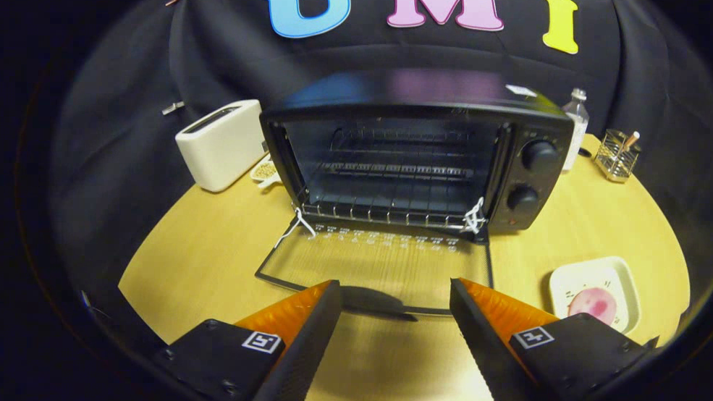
what is distance of the table at column 197, row 260 to the camera
Roughly is fine. Tell me briefly. Don't guess: give "None" if it isn't shown.
Roughly 33 centimetres from the viewpoint.
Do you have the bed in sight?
no
nearer the camera? point column 418, row 13 or point column 336, row 276
Tell me briefly.
That's point column 336, row 276.
